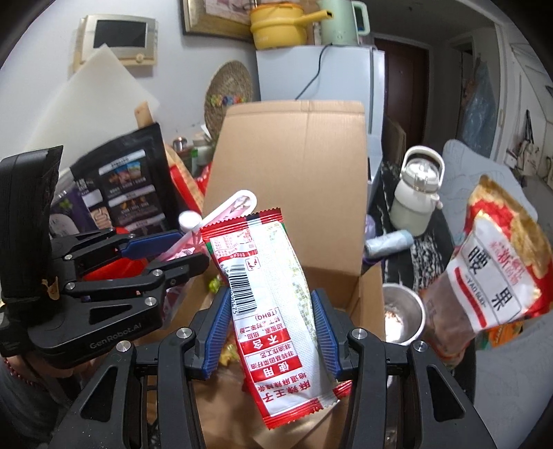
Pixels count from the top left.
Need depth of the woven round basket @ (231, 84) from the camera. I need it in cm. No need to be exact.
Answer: 45
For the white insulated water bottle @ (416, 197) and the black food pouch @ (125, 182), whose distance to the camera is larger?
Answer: white insulated water bottle
